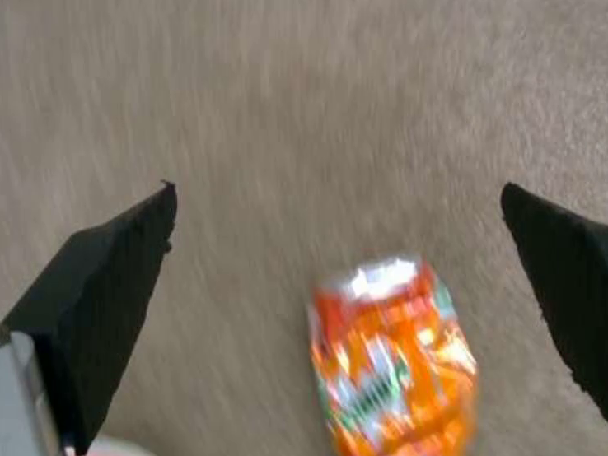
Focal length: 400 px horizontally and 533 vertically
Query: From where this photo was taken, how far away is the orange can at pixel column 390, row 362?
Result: I'd estimate 0.225 metres.
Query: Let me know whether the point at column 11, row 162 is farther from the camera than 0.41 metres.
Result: no
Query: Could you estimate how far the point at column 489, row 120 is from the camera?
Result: Roughly 0.276 metres from the viewpoint.
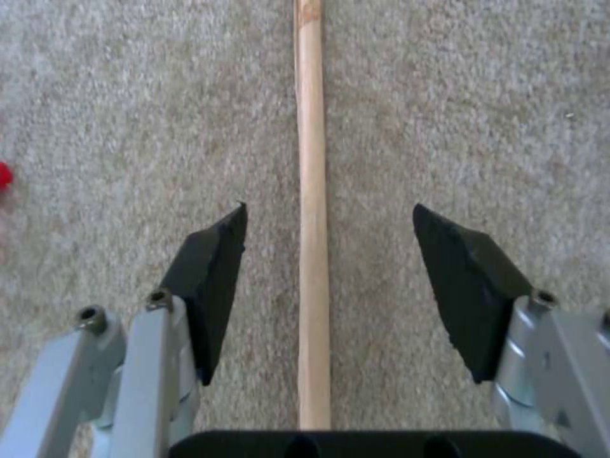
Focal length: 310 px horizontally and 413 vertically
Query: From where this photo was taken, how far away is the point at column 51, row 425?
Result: I'd estimate 0.056 metres.
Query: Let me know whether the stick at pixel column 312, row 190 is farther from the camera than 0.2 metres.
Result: no
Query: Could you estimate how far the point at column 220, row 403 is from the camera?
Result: Roughly 0.140 metres from the viewpoint.
